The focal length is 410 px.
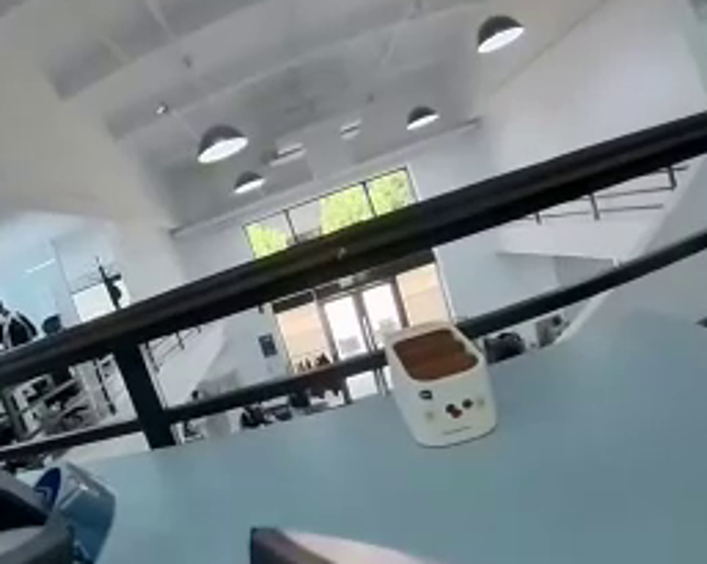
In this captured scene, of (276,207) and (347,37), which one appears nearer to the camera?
(347,37)

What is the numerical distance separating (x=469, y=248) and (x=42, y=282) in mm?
6553

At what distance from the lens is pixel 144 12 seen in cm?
330.4

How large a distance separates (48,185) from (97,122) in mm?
1568

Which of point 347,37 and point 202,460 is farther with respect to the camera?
point 347,37

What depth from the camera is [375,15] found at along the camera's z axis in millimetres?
5107

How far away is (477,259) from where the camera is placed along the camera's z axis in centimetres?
746.2

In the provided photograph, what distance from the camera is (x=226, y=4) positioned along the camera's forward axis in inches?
147.41

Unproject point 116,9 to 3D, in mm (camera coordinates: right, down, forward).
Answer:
(-1865, -2593, 3055)

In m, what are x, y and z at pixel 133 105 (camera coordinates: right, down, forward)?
(-2.437, -2.222, 4.367)

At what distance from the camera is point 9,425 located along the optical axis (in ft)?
5.94

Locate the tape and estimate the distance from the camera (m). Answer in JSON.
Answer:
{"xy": [70, 504], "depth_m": 0.212}

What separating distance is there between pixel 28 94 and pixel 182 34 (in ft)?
5.56

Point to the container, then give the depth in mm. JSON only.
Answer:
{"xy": [444, 386], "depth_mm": 490}

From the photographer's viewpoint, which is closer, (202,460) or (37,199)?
(202,460)

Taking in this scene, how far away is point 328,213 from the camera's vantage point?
21.519ft

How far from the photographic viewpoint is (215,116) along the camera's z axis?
17.187 ft

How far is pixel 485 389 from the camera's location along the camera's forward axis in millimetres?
503

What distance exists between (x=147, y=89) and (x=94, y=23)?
1.23m
